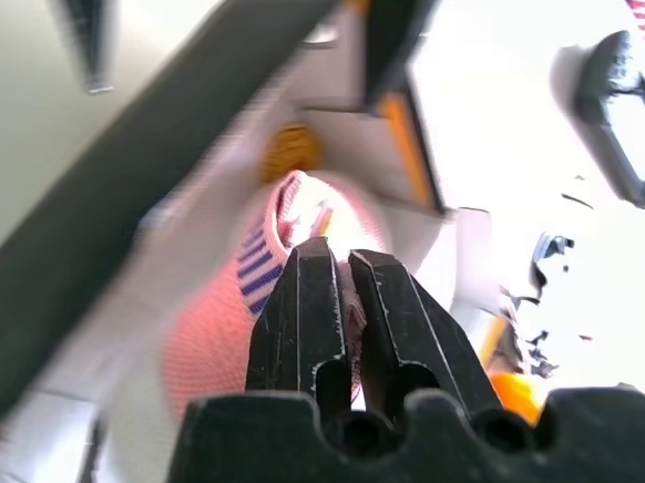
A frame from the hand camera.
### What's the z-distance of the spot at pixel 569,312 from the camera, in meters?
0.41 m

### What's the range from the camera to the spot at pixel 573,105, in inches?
16 in

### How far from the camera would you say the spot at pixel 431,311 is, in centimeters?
7 cm

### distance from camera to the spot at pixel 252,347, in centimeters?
7 cm

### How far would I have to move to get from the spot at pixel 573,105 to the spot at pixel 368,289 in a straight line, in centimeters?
43 cm

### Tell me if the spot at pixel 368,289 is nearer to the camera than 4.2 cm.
no

